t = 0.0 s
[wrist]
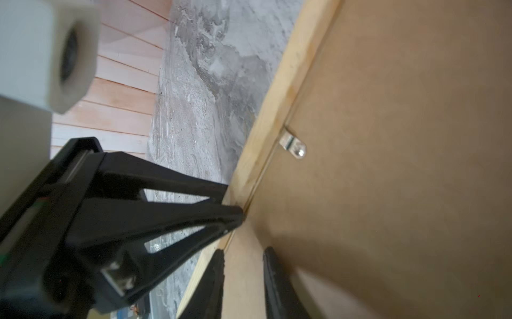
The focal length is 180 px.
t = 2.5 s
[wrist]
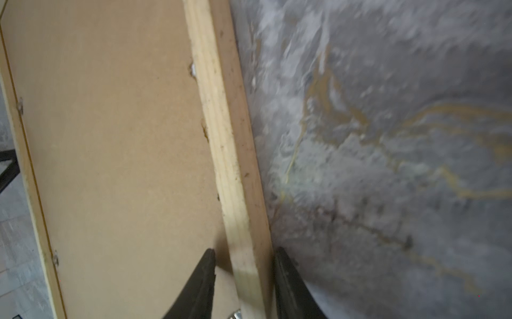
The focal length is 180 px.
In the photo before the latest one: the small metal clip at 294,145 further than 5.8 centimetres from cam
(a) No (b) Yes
b
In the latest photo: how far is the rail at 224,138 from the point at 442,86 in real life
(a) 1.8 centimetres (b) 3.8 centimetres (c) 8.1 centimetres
c
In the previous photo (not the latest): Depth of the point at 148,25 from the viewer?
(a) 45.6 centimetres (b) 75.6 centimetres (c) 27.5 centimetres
a
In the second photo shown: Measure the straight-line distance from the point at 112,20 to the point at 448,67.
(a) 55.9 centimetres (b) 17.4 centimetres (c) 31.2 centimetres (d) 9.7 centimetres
b
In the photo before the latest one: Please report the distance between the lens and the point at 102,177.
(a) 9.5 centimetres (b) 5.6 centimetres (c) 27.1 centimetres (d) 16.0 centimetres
a
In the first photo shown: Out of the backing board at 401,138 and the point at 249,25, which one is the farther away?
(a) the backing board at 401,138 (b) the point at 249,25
b
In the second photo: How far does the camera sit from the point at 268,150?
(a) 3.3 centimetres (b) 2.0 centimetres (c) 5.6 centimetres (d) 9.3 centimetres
d
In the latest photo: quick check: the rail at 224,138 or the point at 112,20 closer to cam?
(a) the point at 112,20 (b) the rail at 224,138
b
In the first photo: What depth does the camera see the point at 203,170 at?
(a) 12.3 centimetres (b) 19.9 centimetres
b
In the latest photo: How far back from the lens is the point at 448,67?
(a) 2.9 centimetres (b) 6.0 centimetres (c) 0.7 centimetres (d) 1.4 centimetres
b
